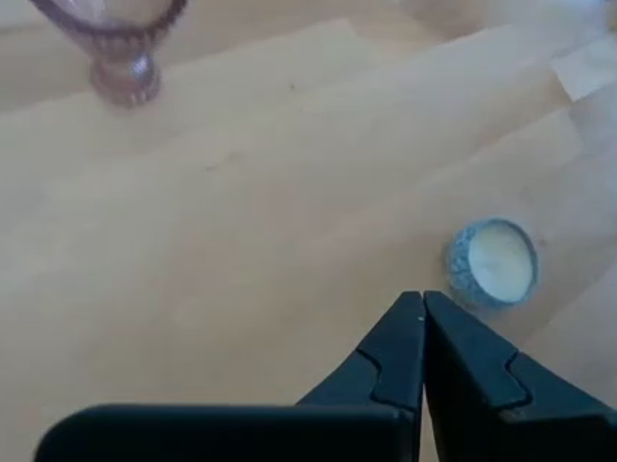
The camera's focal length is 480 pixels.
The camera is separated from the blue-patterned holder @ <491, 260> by 30.8 centimetres.
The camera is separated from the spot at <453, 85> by 37.6 centimetres.
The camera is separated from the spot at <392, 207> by 33.4 centimetres.
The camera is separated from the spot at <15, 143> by 28.8 centimetres.
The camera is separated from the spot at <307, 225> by 31.6 centimetres.
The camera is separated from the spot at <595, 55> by 43.3 centimetres.
